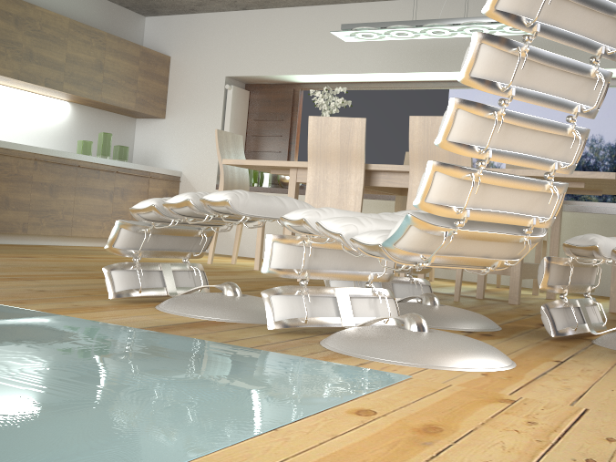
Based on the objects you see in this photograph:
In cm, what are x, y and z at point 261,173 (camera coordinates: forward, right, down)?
(803, -47, -57)

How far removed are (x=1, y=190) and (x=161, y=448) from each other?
5.45 meters

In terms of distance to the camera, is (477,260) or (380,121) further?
(380,121)

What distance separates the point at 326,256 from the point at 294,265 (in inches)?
5.0

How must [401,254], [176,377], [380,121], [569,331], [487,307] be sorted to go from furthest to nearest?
[380,121]
[487,307]
[569,331]
[401,254]
[176,377]

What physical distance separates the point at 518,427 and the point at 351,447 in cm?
41

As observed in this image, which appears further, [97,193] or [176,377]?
[97,193]

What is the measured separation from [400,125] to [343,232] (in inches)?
221

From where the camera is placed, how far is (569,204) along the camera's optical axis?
22.9 ft

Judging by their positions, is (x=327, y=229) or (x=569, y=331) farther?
(x=569, y=331)

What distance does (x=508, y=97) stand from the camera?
1.98 meters

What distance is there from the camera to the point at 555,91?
6.84 ft

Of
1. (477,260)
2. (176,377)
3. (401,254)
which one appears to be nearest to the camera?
(176,377)

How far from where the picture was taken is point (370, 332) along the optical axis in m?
2.29

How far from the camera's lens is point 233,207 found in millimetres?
2617

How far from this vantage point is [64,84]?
6.97 metres

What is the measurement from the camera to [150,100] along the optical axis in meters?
8.10

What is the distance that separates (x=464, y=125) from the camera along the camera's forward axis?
6.43ft

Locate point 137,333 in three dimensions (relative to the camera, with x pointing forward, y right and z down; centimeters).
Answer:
(221, -47, 28)

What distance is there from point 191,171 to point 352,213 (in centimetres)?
587

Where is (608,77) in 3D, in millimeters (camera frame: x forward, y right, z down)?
(2184, 793, -409)

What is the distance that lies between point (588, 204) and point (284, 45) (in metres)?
3.12

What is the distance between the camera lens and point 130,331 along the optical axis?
2232mm
